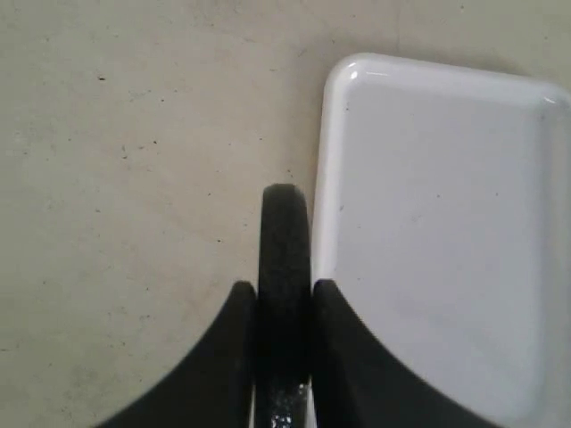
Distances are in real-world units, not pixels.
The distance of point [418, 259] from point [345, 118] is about 0.12m.
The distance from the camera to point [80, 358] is 0.28m.
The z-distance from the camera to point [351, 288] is 0.31m.
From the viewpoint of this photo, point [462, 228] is 0.32m away.
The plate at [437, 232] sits 0.32m from the camera.
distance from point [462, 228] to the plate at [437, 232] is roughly 0.02m
